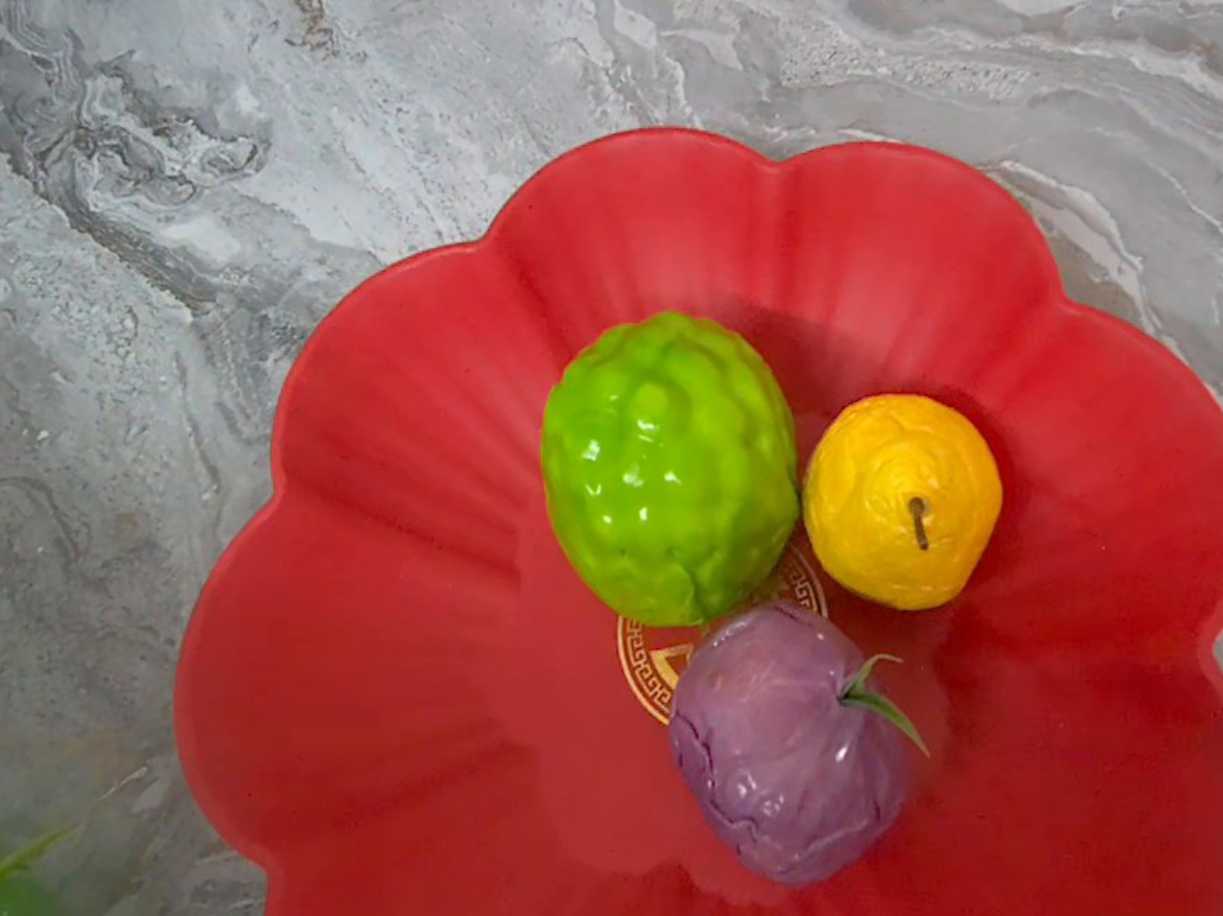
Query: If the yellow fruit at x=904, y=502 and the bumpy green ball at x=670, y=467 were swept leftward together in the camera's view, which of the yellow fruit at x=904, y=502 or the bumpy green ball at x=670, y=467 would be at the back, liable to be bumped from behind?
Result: the yellow fruit
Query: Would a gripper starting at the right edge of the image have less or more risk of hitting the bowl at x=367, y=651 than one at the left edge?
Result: less
